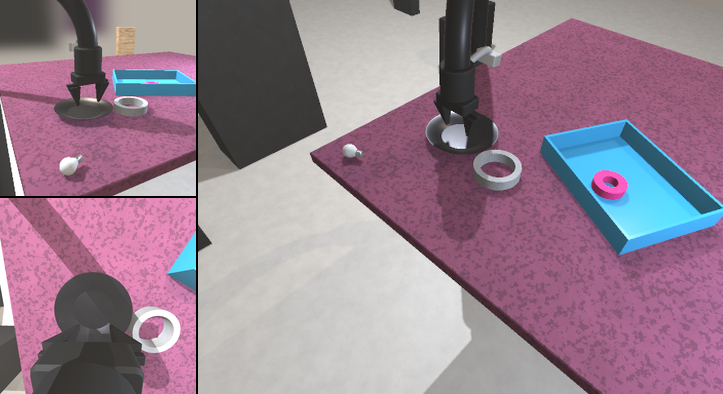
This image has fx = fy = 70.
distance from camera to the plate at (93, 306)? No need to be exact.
0.17 m
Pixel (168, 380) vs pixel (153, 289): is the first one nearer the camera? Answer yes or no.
No
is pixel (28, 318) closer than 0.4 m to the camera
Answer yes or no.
Yes
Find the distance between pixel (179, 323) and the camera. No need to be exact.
0.18 m
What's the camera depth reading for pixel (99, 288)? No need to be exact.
0.16 m
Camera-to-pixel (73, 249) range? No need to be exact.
0.16 m
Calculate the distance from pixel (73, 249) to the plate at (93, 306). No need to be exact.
0.14 m
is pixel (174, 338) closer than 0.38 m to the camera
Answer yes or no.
Yes
